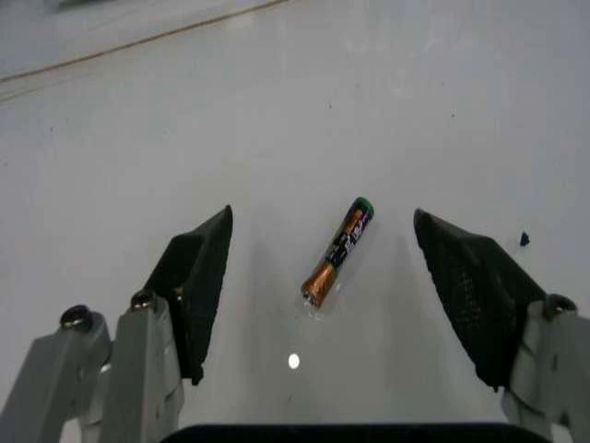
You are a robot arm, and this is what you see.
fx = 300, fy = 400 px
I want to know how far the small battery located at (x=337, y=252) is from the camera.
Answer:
12.4 cm.
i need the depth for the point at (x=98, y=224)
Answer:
15.8 cm.
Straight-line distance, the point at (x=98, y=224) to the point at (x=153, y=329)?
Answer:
11.0 cm.
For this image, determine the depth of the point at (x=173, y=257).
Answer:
9.6 cm.
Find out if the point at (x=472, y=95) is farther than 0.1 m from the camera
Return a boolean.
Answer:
True
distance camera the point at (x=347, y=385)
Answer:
10.8 cm.
